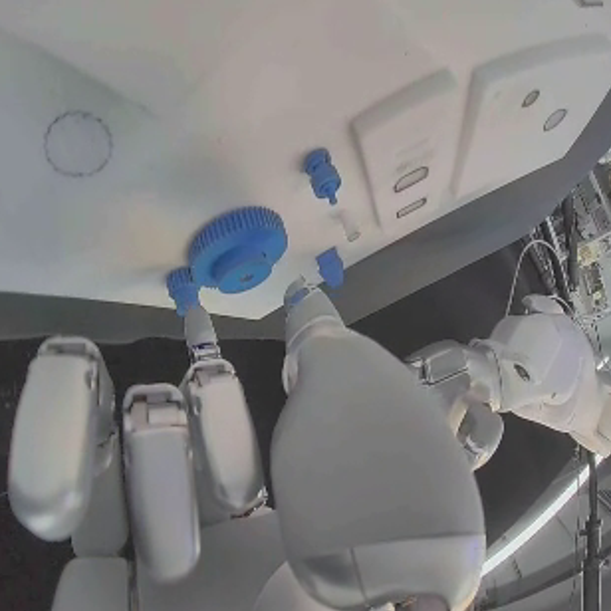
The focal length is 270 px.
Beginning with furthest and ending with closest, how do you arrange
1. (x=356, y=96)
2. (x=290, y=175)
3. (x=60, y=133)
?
(x=290, y=175) > (x=356, y=96) > (x=60, y=133)

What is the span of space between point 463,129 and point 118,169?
179mm

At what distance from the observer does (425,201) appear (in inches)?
7.90

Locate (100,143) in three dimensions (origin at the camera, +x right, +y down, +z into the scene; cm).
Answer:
(-6.7, -4.7, 6.9)

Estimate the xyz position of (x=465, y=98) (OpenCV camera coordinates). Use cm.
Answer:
(8.6, -9.0, 11.7)

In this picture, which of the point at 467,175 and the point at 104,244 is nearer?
the point at 104,244

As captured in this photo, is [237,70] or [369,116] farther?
[369,116]

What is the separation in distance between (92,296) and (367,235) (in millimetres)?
217

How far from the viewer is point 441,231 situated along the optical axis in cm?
29.7

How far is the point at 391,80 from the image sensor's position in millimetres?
100

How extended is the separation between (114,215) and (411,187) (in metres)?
0.17

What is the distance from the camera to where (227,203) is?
131mm

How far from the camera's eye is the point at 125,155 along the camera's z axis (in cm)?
7.9

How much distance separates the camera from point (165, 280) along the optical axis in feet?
0.54

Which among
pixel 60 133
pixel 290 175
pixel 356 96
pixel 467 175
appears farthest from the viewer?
pixel 467 175

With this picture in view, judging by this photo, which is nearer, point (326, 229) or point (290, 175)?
point (290, 175)

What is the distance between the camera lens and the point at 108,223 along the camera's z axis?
99 mm

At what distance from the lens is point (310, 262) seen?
0.798ft

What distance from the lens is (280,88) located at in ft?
0.29

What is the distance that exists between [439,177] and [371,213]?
55 millimetres

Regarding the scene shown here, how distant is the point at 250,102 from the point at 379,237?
185 millimetres

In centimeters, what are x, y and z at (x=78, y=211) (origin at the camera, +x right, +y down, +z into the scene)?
(-9.2, -3.5, 8.4)

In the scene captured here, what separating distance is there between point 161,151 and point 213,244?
0.174 feet
